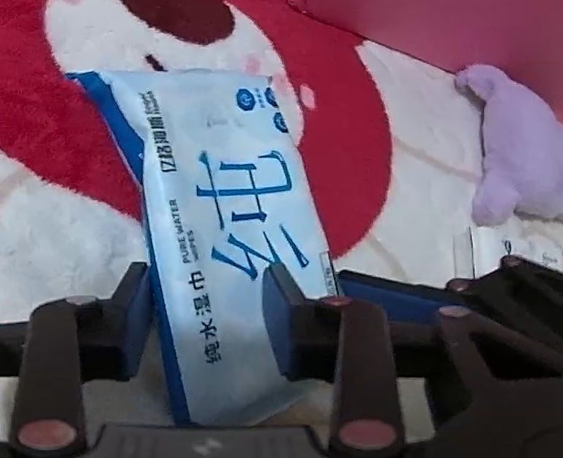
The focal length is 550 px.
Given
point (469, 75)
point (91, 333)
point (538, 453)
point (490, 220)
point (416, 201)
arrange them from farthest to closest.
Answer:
point (469, 75), point (490, 220), point (416, 201), point (91, 333), point (538, 453)

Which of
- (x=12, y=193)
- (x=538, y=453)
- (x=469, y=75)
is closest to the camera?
(x=538, y=453)

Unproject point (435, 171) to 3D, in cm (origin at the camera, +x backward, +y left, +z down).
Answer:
(-27.1, -7.9, -2.8)

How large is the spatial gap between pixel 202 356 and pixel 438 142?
0.186 meters

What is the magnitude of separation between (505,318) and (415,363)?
0.078 m

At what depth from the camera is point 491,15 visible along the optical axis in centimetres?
26.0

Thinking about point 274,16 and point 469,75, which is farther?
point 469,75

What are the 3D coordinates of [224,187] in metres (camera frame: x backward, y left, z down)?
(-0.169, 0.018, -0.013)

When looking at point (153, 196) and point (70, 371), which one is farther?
point (153, 196)

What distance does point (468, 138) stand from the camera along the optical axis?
0.299 m

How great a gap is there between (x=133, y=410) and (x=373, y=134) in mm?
167

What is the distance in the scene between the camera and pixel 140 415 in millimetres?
147

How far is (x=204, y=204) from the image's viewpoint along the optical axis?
0.161 m

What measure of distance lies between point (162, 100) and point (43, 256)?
2.32 inches

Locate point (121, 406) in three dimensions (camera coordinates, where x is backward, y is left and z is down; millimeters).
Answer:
(-146, 44, 52)

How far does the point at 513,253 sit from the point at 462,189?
45 millimetres

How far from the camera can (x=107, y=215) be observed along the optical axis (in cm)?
16.7

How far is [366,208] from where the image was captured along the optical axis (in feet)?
0.772

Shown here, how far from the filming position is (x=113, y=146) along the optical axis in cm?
17.6

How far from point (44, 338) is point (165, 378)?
73 mm

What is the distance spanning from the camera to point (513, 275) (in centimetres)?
18.7

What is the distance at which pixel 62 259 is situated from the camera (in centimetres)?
15.3

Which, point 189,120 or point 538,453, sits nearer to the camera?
point 538,453
